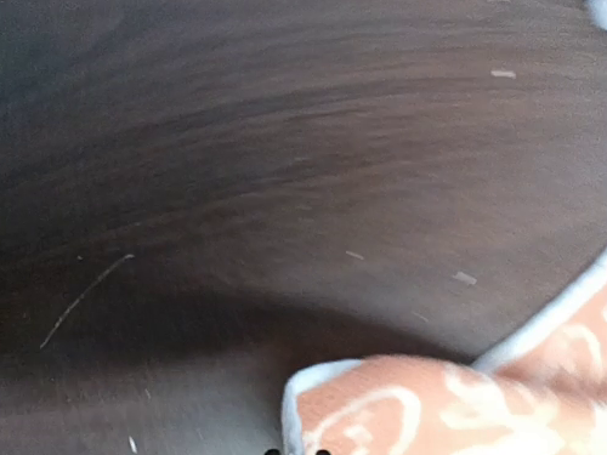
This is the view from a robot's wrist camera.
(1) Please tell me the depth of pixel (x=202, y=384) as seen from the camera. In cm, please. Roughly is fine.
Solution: about 15 centimeters
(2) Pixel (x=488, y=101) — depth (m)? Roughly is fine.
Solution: about 0.19 meters
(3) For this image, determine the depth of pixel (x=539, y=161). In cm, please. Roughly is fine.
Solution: about 19 centimeters
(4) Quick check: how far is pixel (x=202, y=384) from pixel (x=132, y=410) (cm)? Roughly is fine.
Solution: about 3 centimeters
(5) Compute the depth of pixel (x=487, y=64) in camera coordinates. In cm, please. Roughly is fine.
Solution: about 19 centimeters
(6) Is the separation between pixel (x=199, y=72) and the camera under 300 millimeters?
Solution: yes
